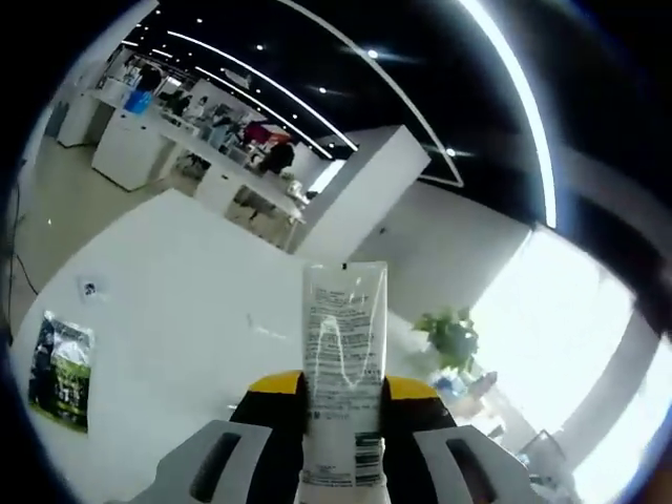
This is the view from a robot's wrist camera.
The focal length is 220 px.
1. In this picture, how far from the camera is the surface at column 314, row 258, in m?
Maybe 2.848 m.
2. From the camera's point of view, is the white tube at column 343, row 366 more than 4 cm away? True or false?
true
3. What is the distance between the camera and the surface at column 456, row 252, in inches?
The depth is 101.5 in.
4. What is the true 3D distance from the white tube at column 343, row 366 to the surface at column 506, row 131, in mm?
2744 mm or so.
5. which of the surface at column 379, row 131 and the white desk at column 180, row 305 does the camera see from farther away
The more distant is the surface at column 379, row 131.
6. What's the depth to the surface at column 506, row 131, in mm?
It's roughly 1538 mm from the lens.
